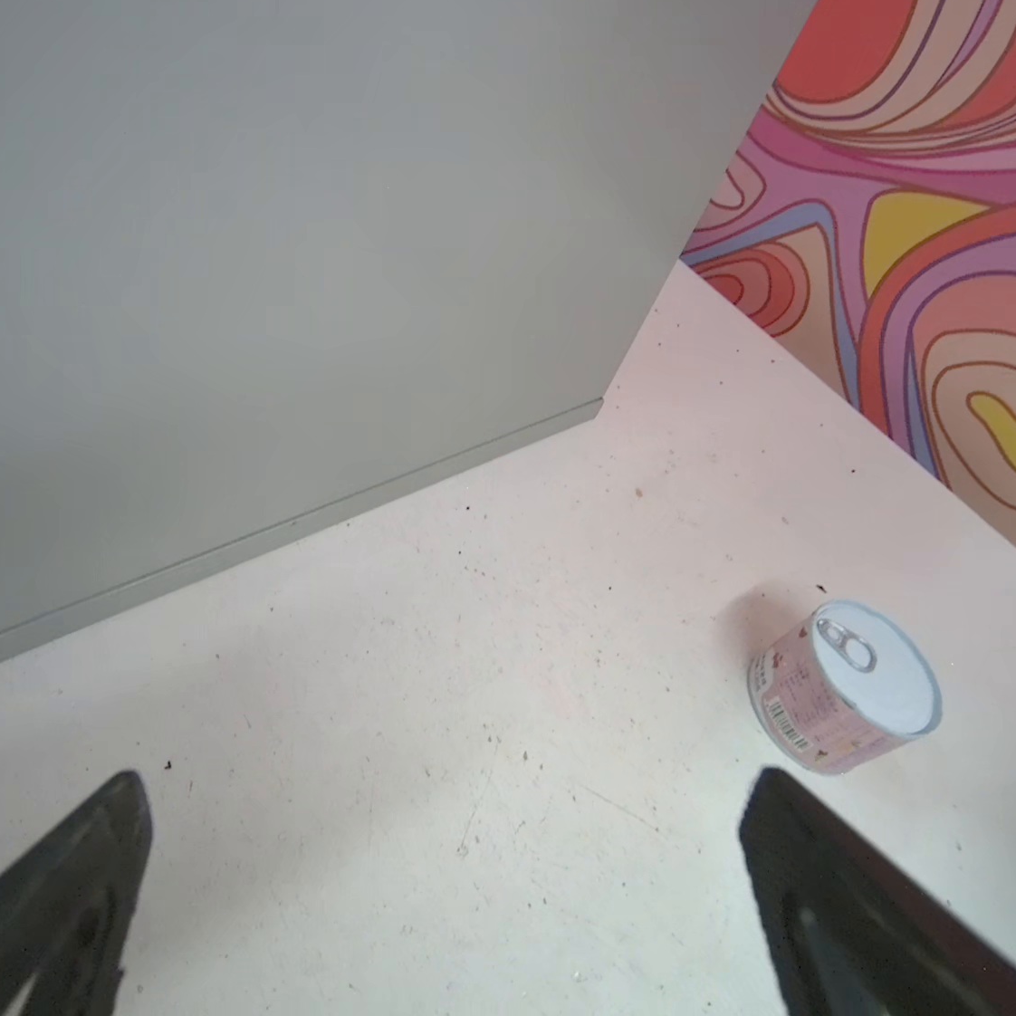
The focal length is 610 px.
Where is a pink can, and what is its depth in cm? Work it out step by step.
Pixel: (841, 685)
Opposite edges: (773, 739), (912, 643)
Size in pixels = sqrt((912 - 773)**2 + (739 - 643)**2) = 169 px
Physical size ~ 9.5 cm
Distance = focal length * physical size / size in pixels = 610 * 9.5 / 169 = 34.3 cm
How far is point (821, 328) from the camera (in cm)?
68.7
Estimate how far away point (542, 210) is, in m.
0.294
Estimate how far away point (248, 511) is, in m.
0.325
